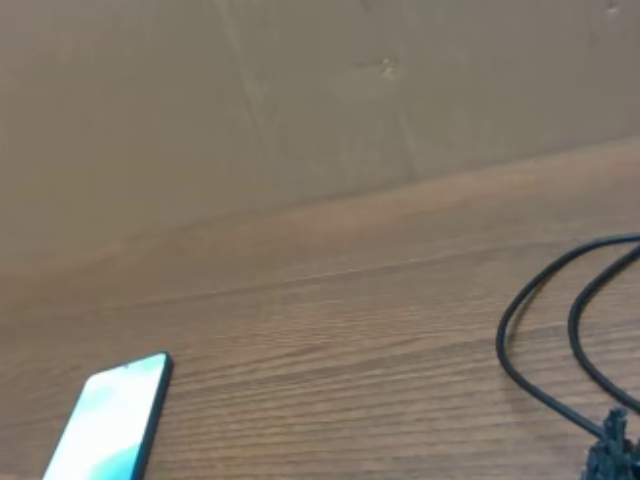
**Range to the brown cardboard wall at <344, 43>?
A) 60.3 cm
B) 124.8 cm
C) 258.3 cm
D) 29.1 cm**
A

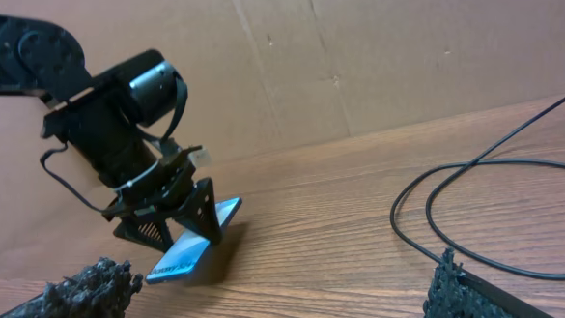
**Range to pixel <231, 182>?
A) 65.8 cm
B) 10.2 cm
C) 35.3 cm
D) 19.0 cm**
A

